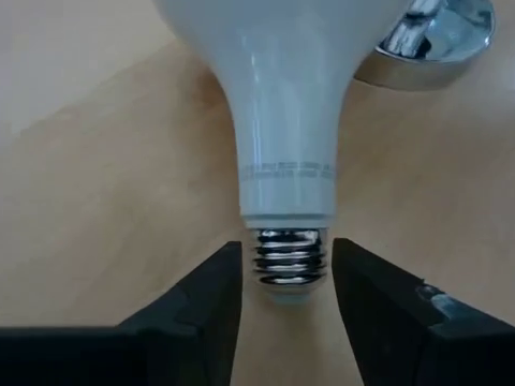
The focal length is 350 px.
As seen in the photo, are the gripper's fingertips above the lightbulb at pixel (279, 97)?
No.
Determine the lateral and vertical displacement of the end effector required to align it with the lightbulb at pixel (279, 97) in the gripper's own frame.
You'd move 0.1 in to the left and 1.9 in up.
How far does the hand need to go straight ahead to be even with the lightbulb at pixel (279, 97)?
Close to 0.4 in.
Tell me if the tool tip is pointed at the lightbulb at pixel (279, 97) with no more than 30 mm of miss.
no
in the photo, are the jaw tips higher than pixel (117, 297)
Yes.
